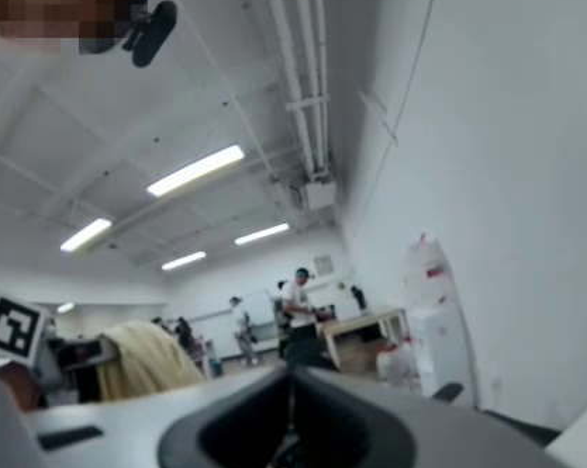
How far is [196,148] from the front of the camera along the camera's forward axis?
2937mm

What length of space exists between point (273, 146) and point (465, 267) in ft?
10.246

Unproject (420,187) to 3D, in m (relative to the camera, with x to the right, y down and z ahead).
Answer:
(0.883, -0.345, 1.369)

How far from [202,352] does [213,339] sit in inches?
19.45

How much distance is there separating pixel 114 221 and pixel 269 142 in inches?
136.99

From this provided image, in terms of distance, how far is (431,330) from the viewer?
1110mm

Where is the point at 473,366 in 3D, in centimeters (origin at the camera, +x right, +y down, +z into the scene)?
(120.1, 82.2, 97.0)

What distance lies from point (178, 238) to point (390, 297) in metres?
4.927

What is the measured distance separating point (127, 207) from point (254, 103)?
2994mm

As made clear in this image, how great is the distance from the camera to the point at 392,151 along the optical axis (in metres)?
1.624

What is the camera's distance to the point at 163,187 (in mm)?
2310

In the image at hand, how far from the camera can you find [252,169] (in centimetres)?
347.9

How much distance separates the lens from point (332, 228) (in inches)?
230.98

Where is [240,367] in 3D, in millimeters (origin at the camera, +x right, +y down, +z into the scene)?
(-1361, 3332, 4570)

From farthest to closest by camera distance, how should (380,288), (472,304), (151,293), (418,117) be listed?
(151,293) → (380,288) → (418,117) → (472,304)

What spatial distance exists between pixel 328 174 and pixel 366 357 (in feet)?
9.934

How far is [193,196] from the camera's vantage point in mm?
3536

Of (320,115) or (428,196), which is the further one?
(320,115)

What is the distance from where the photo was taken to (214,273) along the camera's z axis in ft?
19.431

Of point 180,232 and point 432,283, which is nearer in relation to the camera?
point 432,283

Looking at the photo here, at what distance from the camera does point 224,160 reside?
226.9 centimetres

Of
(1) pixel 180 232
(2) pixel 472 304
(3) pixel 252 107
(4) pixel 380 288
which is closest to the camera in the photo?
(2) pixel 472 304

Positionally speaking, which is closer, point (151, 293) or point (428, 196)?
point (428, 196)
